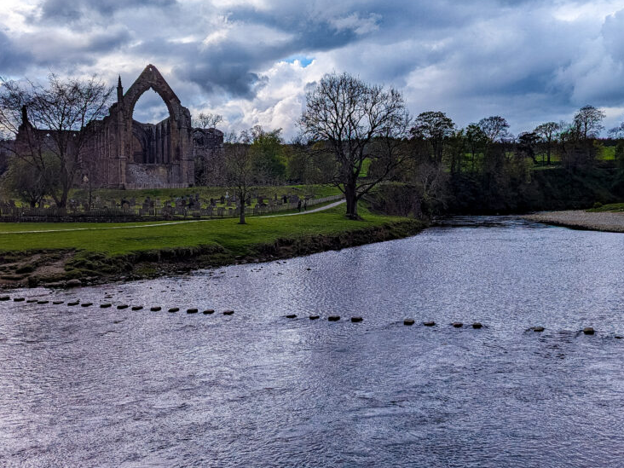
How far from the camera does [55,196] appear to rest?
5575 centimetres

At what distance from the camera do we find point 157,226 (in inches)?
1513

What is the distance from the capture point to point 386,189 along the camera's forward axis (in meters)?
73.7

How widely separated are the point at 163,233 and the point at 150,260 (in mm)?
5361

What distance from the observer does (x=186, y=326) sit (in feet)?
55.3

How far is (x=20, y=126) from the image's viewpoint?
158 feet

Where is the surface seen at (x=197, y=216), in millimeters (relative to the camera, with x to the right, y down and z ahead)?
(-9800, -1503, 47146)

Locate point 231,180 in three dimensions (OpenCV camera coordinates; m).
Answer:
(-8.37, -5.64, 56.90)

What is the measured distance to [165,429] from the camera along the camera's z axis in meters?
9.76

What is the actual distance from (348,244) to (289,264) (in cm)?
1131

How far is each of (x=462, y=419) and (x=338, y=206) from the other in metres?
54.0

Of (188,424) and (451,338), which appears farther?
(451,338)

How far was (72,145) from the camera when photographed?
204ft

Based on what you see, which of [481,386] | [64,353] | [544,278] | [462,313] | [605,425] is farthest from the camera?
[544,278]

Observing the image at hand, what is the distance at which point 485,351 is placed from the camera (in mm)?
13770

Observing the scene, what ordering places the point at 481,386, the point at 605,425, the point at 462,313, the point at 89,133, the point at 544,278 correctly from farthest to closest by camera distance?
1. the point at 89,133
2. the point at 544,278
3. the point at 462,313
4. the point at 481,386
5. the point at 605,425

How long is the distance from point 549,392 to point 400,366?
330cm

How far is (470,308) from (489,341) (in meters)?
4.27

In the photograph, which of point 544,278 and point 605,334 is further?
point 544,278

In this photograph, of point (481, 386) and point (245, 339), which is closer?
point (481, 386)

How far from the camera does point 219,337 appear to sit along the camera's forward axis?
1556cm

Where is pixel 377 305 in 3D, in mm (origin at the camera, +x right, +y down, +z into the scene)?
(2388, 2593, 19900)

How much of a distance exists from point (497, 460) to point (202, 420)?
506cm
